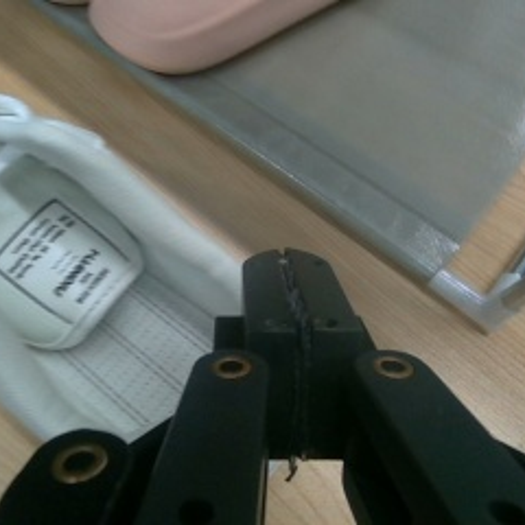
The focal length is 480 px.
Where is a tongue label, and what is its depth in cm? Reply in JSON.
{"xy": [60, 261], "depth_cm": 18.4}
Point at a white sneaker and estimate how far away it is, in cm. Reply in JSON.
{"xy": [5, 230], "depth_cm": 18.4}
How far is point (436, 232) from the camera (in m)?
0.23
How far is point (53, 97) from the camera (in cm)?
28.1
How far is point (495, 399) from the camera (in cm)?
20.5
